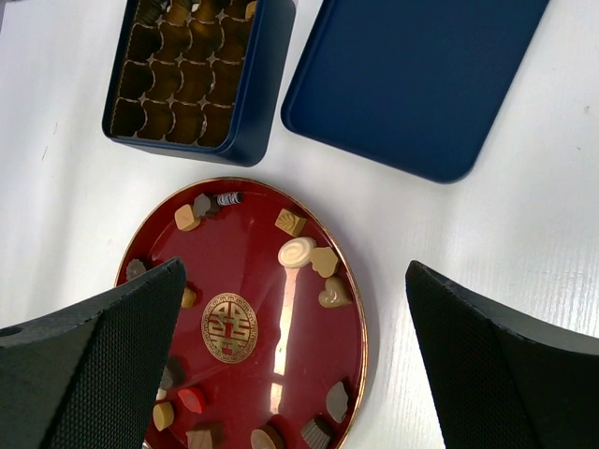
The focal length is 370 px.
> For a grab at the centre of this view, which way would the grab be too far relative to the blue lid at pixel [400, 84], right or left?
Left.
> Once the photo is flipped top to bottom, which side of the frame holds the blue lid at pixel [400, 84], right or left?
Right.
